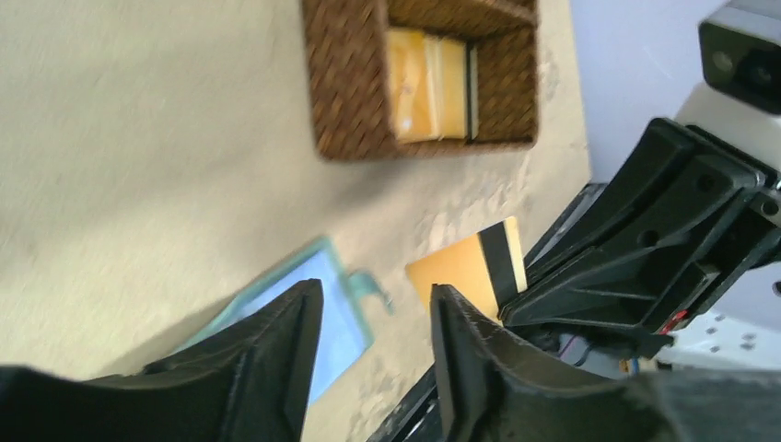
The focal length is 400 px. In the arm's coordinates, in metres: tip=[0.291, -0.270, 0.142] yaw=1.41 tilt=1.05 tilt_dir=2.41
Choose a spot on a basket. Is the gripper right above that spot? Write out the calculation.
Basket: pixel (345, 23)
Spot straight below the gripper: (233, 257)
Gap right in the image: about 0.043 m
Gap up in the image: about 0.139 m
Image right, in the arm's axes = (cos(yaw), sin(yaw)) = (cos(1.41), sin(1.41)) = (0.160, 0.987)
Image up, in the arm's axes = (-sin(yaw), cos(yaw)) = (-0.987, 0.160)
Move = gap right * image right + gap up * image up = 0.043 * (0.160, 0.987) + 0.139 * (-0.987, 0.160) = (-0.130, 0.065) m
New position = tip + move = (0.291, -0.270) + (-0.130, 0.065) = (0.161, -0.205) m
Length of the move = sqrt((-0.130)^2 + 0.065^2) = 0.145 m
Lined up (within 0.02 m)? 0.145 >= 0.02, so no
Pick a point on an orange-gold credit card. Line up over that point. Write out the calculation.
Orange-gold credit card: pixel (478, 264)
Spot straight below the gripper: (233, 257)
Gap right in the image: about 0.060 m
Gap up in the image: about 0.004 m
Image right, in the arm's axes = (cos(yaw), sin(yaw)) = (cos(1.41), sin(1.41)) = (0.160, 0.987)
Image up, in the arm's axes = (-sin(yaw), cos(yaw)) = (-0.987, 0.160)
Move = gap right * image right + gap up * image up = 0.060 * (0.160, 0.987) + 0.004 * (-0.987, 0.160) = (0.006, 0.060) m
New position = tip + move = (0.291, -0.270) + (0.006, 0.060) = (0.297, -0.210) m
Length of the move = sqrt(0.006^2 + 0.060^2) = 0.060 m
Lined up to begin with (within 0.02 m)? 0.060 >= 0.02, so no
